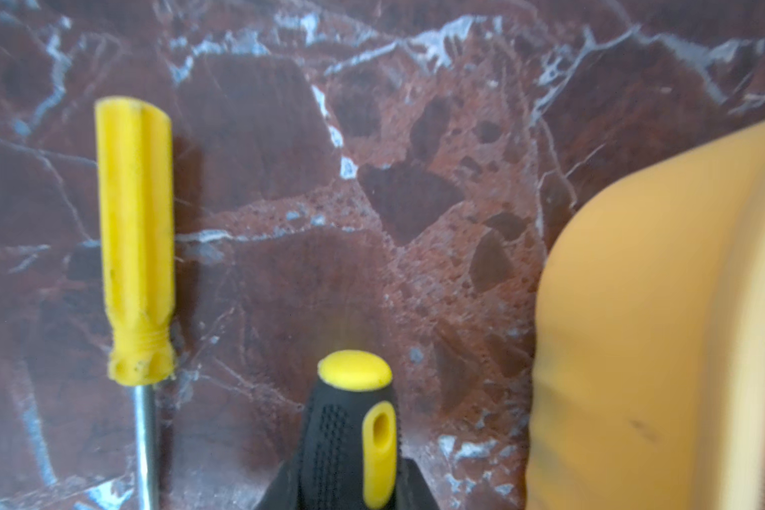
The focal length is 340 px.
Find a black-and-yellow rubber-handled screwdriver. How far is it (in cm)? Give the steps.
Location: (347, 449)
Edge pixels: (299, 469), (396, 469)
Apparent size = 396 - 299 = 97 px
True size ≈ 2.3 cm
Depth = focal length × true size / apparent size = 340 × 2.3 / 97 = 8.1 cm
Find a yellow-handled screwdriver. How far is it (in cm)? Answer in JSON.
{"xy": [134, 128], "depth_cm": 8.1}
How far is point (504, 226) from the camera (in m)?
0.108
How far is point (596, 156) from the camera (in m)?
0.109
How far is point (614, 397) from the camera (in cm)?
6.7
